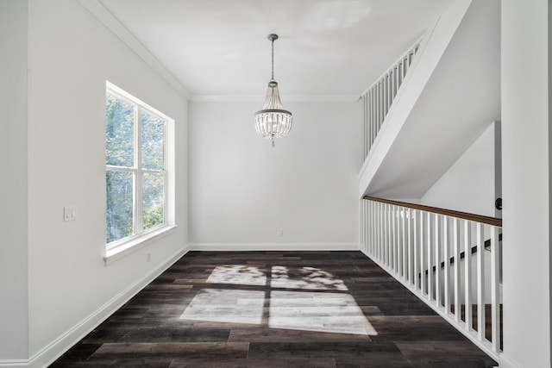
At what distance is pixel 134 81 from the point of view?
313 cm

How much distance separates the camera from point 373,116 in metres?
4.63

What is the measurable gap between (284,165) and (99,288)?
332 centimetres

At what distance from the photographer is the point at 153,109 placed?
3691 mm

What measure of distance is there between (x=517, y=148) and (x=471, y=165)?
8.76ft

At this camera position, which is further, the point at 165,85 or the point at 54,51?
the point at 165,85

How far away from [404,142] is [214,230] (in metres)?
3.33

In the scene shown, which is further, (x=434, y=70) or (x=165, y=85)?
(x=165, y=85)

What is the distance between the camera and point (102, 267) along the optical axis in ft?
8.52

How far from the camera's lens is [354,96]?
201 inches

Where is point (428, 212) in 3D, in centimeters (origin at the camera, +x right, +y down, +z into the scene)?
(145, 27, 285)

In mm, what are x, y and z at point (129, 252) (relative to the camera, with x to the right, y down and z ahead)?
(-1480, 698, 3031)

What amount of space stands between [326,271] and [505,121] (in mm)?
2694

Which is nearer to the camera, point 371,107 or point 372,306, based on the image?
point 372,306

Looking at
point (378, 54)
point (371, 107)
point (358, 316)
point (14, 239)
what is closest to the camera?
point (14, 239)

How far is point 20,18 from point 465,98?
12.0 feet

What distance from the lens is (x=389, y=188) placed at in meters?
4.82

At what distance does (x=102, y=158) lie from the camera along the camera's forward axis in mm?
2615

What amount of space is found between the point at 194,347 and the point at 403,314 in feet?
5.87

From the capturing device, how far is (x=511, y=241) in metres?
1.80

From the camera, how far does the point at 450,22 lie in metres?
2.48

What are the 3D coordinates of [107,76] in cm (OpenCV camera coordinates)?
(-150, -96, 266)

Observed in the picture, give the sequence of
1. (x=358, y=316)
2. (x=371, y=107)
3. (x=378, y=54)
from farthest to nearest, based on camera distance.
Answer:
(x=371, y=107), (x=378, y=54), (x=358, y=316)
